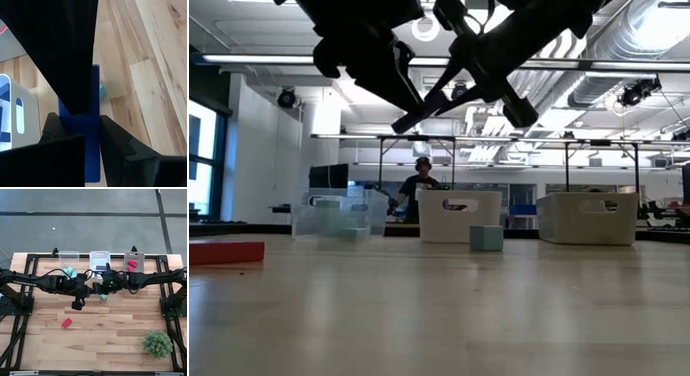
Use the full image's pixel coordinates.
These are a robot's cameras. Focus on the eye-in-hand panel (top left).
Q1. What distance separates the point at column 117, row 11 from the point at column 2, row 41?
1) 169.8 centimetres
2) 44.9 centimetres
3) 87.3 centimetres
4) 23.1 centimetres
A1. 4)

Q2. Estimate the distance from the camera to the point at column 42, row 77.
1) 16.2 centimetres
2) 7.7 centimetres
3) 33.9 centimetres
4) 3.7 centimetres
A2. 3)

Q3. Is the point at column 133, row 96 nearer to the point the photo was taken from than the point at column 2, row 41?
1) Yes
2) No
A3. 1)

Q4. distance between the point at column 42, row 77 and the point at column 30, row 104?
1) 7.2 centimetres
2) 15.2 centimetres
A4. 1)

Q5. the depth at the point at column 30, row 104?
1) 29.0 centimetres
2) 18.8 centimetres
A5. 1)

